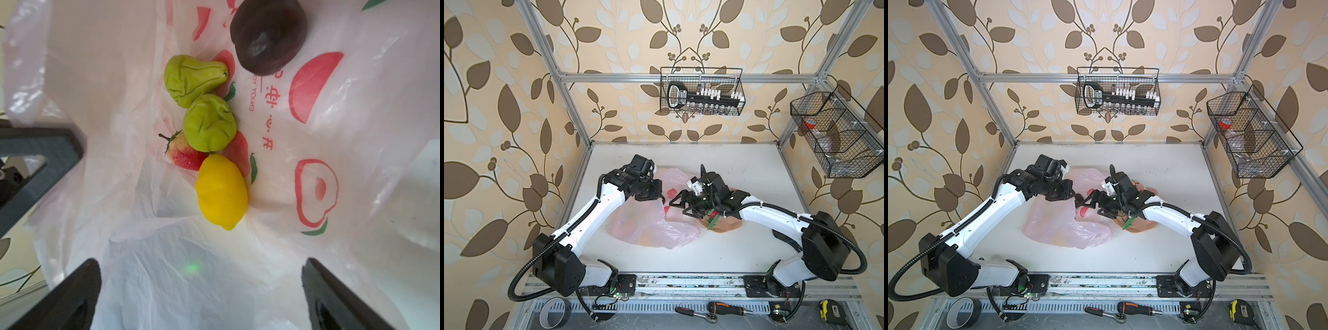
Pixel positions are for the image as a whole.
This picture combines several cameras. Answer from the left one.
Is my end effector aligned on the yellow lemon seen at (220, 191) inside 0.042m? no
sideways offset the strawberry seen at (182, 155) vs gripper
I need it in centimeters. left by 2cm
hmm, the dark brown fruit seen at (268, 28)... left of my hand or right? right
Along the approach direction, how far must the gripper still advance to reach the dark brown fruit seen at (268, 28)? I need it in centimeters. 13cm
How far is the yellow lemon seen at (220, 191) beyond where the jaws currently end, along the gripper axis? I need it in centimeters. 14cm
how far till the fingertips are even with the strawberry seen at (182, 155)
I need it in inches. 8in
